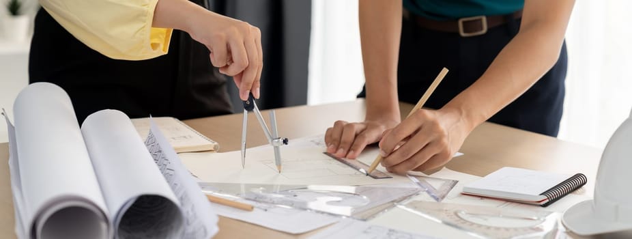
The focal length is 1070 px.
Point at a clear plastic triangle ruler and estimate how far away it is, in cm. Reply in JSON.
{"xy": [319, 197], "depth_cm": 141.5}
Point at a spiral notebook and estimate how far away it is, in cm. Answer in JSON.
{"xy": [525, 186], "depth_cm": 145.1}
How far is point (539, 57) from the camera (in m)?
1.700
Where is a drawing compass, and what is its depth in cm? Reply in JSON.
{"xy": [267, 131], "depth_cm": 154.6}
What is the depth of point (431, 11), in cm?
198.0
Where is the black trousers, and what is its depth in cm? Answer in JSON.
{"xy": [469, 69], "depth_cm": 197.3}
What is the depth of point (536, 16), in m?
1.713
